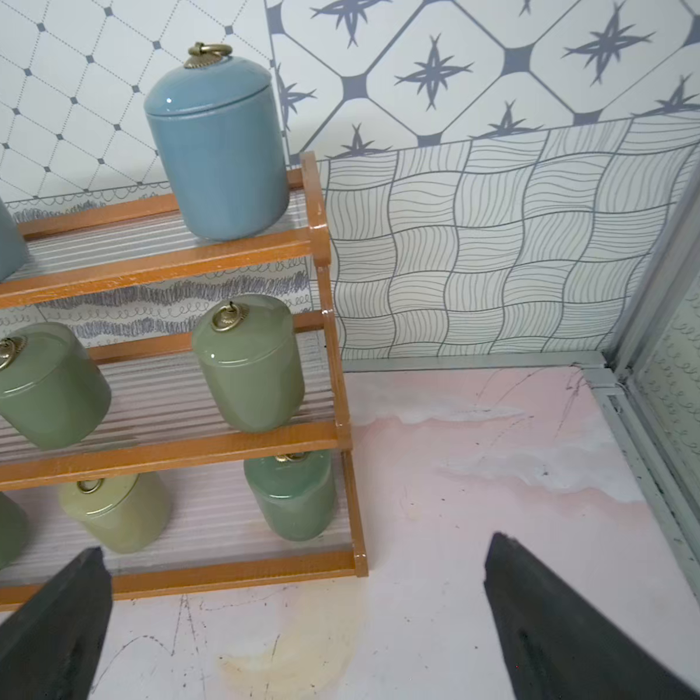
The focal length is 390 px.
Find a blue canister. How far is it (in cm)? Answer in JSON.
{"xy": [209, 105], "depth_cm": 19.9}
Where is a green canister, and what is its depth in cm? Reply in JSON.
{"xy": [38, 377], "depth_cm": 29.1}
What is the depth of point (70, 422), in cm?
31.9
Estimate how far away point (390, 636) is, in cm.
33.6
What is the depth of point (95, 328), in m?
0.599
